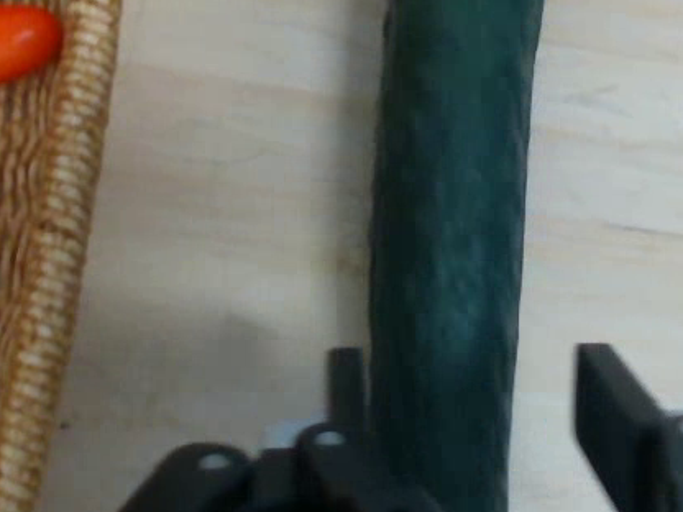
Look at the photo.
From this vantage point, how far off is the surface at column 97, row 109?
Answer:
approx. 192mm
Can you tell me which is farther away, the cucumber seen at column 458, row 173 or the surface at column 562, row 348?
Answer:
the surface at column 562, row 348
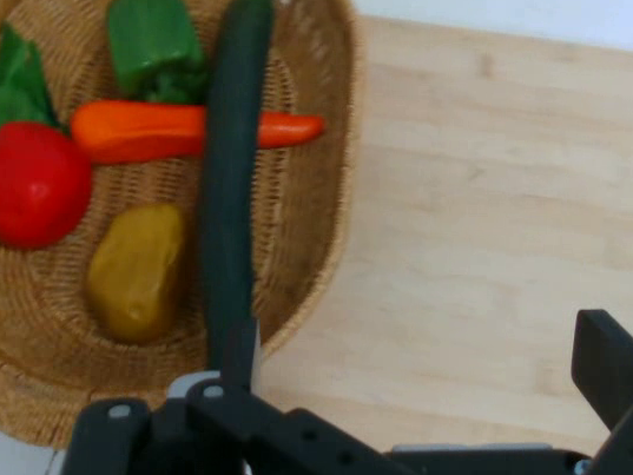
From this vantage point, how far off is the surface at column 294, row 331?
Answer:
approx. 408mm
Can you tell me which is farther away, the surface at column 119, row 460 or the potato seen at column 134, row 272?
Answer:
the potato seen at column 134, row 272
